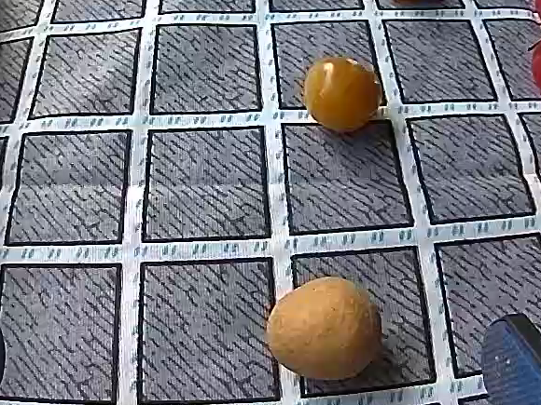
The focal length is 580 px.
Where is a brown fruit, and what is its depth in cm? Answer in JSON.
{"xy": [324, 327], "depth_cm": 11.7}
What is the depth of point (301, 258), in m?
0.148
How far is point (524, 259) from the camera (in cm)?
14.6
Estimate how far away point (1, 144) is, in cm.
16.7
